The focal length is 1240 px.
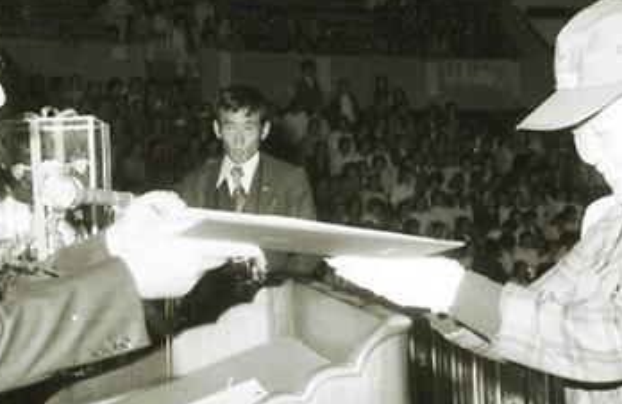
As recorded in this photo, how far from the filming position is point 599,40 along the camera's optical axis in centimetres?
194

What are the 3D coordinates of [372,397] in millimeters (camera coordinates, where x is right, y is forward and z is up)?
(93, 1860, -296)

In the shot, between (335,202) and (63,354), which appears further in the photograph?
(335,202)

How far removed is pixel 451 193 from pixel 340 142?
1.47 m

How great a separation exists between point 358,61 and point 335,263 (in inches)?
642

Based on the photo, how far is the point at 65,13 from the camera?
54.7 ft

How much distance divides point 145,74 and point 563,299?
14336mm

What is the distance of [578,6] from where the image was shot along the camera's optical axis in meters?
22.0

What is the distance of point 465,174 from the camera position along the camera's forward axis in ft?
48.2

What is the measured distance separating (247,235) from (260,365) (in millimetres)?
754

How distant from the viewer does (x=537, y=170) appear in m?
15.3

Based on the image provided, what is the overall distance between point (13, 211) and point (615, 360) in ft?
7.08

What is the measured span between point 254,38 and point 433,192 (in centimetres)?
562

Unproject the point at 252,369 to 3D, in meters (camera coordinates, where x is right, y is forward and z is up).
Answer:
(-0.11, 2.43, -0.33)

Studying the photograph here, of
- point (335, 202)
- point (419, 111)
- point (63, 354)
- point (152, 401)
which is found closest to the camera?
point (63, 354)

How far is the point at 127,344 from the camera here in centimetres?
182

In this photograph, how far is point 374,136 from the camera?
1598cm

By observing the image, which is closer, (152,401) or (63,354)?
(63,354)

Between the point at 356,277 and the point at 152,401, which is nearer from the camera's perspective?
the point at 356,277

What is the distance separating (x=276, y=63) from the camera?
1726cm

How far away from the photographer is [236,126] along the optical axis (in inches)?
225

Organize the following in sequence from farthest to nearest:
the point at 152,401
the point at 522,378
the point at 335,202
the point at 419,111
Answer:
the point at 419,111 → the point at 335,202 → the point at 522,378 → the point at 152,401

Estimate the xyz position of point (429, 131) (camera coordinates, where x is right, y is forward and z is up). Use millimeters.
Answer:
(1600, 16636, 949)
